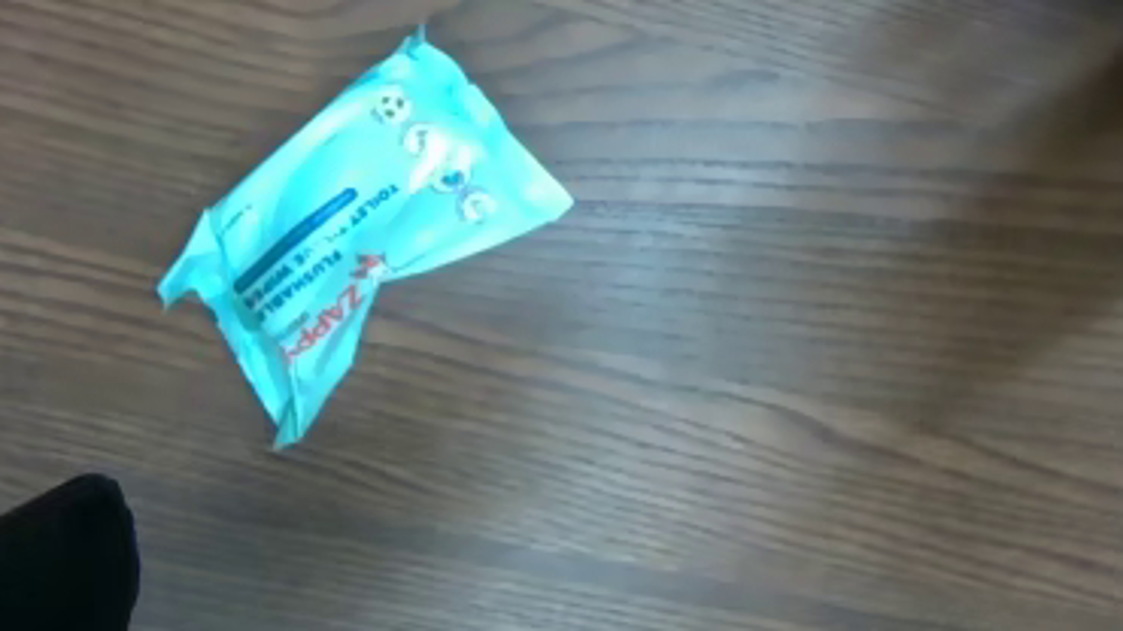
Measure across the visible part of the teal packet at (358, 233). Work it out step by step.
True size ≈ 11.9 cm
Edges: (229, 344), (499, 114)
Size in pixels = √((499 - 229)² + (344 - 114)²) = 355 px
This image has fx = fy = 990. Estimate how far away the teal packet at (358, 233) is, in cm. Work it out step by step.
Depth = focal length · true size / size in pixels = 990 · 11.9 / 355 = 33.2 cm
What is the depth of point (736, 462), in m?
0.37
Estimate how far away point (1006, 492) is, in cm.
38.3
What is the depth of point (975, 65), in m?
0.40
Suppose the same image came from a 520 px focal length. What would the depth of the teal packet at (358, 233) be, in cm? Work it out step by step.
Depth = focal length · true size / size in pixels = 520 · 11.9 / 355 = 17.4 cm
